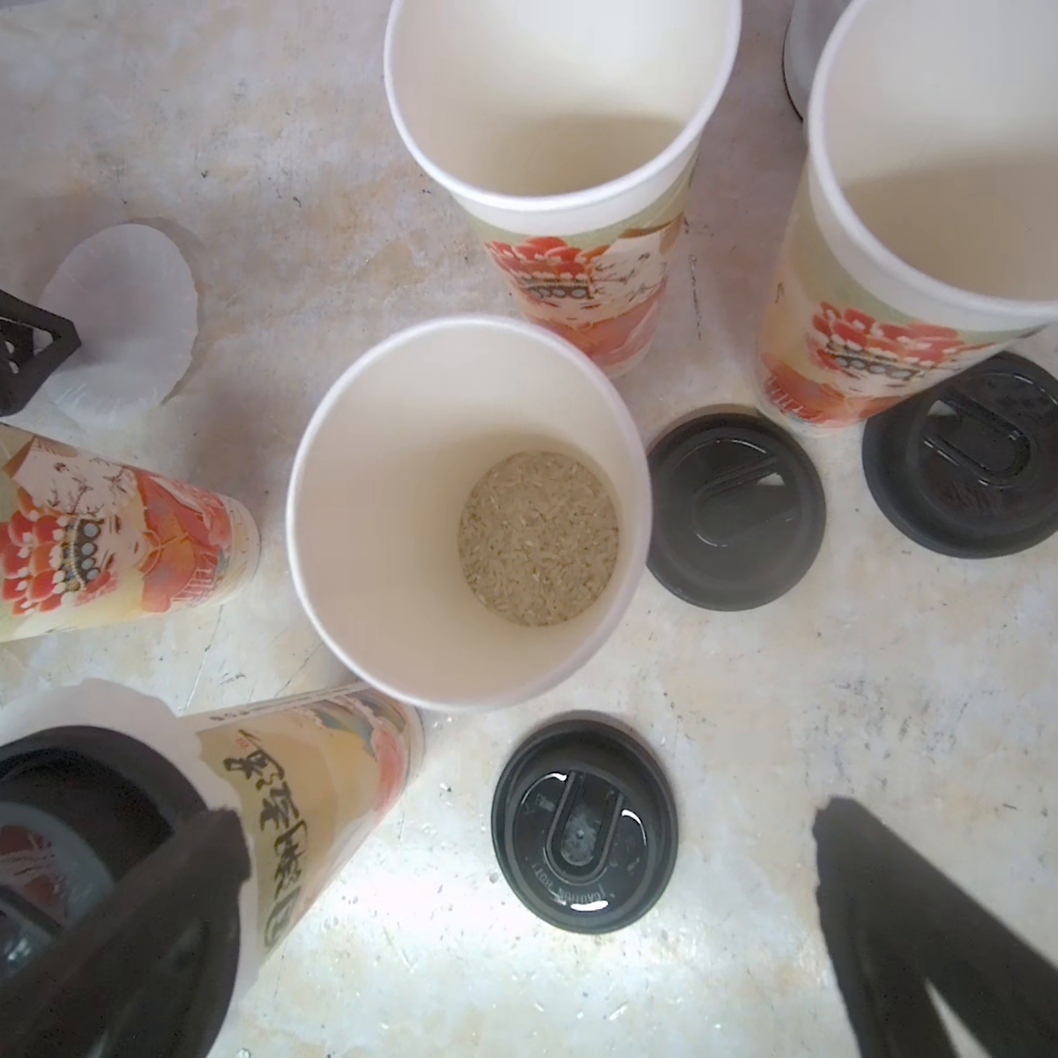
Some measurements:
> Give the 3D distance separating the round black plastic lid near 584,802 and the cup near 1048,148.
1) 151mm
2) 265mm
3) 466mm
2
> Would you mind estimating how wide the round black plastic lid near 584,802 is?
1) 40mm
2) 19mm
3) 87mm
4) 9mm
3
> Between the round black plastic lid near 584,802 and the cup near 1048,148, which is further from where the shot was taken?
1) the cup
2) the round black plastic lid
2
